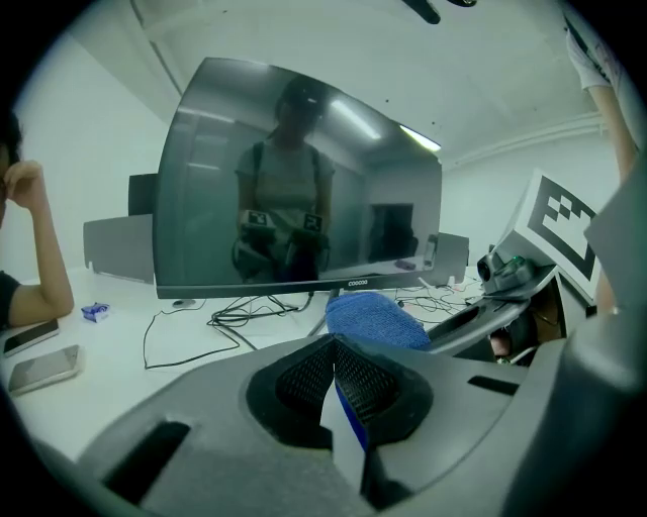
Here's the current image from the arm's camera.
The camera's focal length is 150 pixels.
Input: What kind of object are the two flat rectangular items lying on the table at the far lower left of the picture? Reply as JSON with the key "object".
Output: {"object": "mobile phone"}
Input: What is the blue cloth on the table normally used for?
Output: It is normally used for wiping or drying things.
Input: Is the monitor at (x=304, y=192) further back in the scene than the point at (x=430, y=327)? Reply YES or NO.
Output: NO
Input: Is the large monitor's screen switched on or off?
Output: Off
